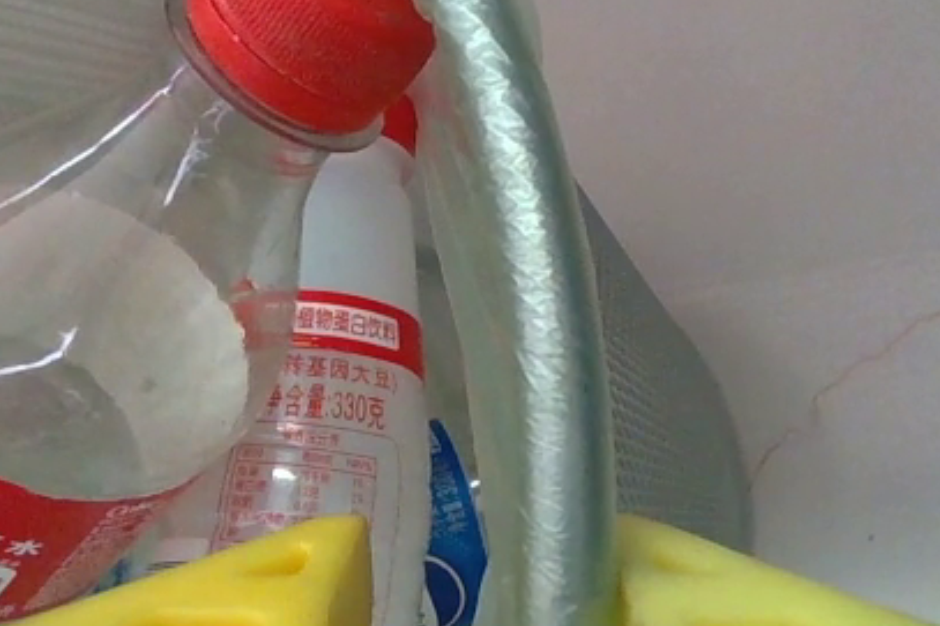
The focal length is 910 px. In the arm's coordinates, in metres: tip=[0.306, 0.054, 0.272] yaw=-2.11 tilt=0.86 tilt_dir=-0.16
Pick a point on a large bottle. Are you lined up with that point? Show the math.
Large bottle: at (65, 338)
Spot straight below the gripper: (763, 536)
Offset right in the image ≈ -0.064 m
Offset up in the image ≈ 0.029 m
Image right, in the arm's axes = (cos(yaw), sin(yaw)) = (cos(-2.11), sin(-2.11)) = (-0.513, -0.858)
Image up, in the arm's axes = (-sin(yaw), cos(yaw)) = (0.858, -0.513)
Move = offset right × image right + offset up × image up = -0.064 × (-0.513, -0.858) + 0.029 × (0.858, -0.513) = (0.058, 0.040) m
Target = tip + move = (0.306, 0.054) + (0.058, 0.040) = (0.364, 0.094) m
Distance to move = √(0.058² + 0.040²) = 0.070 m
Lined up (within 0.02 m)? 0.070 ≥ 0.02, so no
